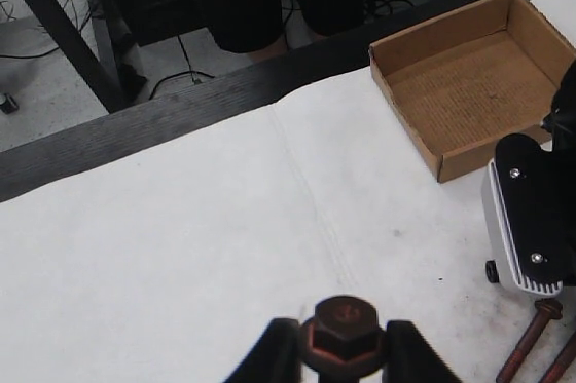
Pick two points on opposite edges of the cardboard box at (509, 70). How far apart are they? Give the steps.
Physical span ≈ 16.8 cm
Endpoints: (397, 117), (571, 45)
Span in the image = √((571 − 397)² + (117 − 45)²) = 188 px
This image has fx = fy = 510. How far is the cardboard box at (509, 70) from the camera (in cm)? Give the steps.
Depth = focal length × physical span ÷ span in the image = 510 × 16.8 ÷ 188 = 45.6 cm
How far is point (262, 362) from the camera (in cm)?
9.2
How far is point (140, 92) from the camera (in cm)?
155.9
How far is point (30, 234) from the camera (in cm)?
47.0
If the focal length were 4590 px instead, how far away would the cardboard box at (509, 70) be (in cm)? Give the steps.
Depth = focal length × physical span ÷ span in the image = 4590 × 16.8 ÷ 188 = 410.2 cm
